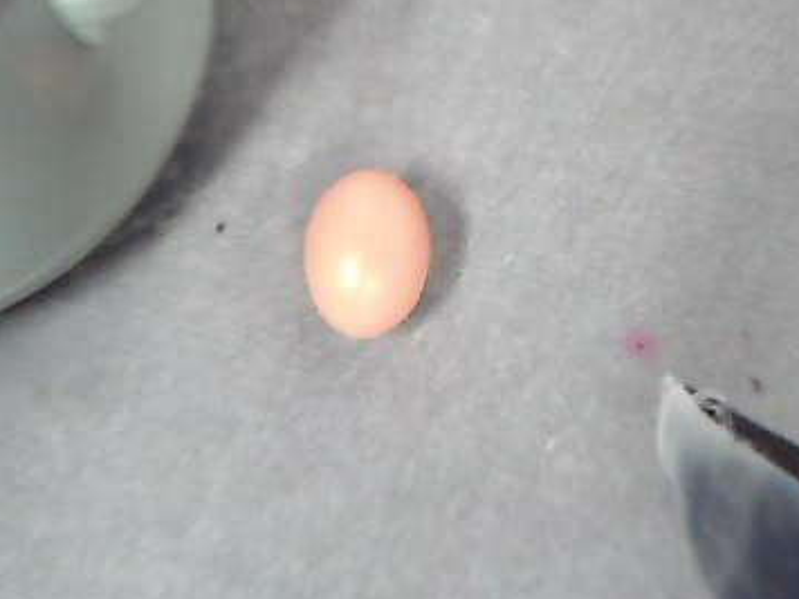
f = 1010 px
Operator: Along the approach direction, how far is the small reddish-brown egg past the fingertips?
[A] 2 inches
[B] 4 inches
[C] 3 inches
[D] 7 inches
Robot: D
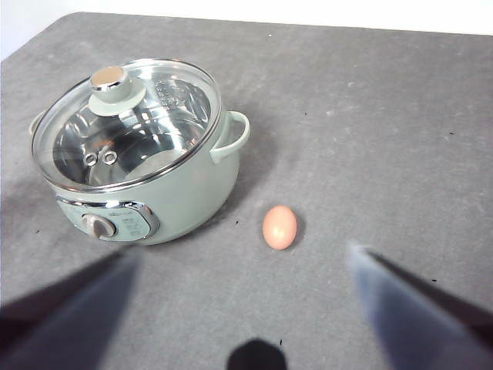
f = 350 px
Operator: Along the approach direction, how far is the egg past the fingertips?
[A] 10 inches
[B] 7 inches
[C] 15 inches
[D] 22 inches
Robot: A
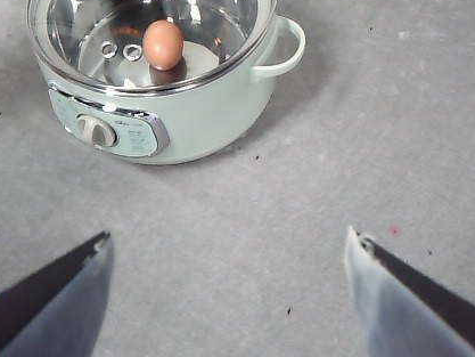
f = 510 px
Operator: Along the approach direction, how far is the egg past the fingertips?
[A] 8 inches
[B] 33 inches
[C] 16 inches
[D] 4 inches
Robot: C
